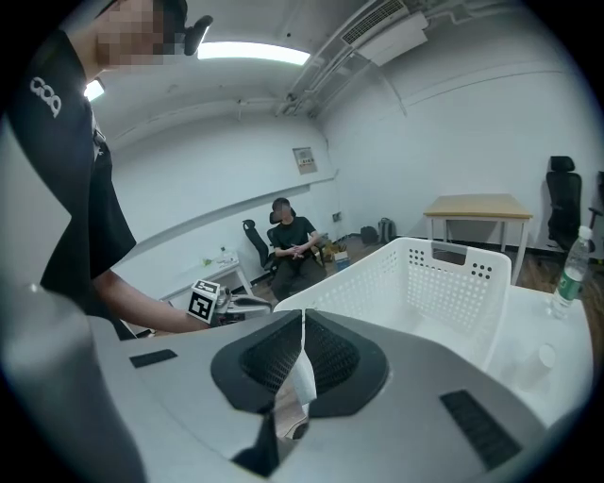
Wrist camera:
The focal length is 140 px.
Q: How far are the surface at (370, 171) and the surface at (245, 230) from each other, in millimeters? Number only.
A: 2441
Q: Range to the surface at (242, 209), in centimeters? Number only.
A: 234.0
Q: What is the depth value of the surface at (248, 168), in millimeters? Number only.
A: 2272
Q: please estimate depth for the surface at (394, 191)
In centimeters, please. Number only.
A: 217.8
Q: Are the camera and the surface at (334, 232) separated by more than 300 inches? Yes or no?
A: no
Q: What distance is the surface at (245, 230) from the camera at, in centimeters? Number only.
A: 207.5
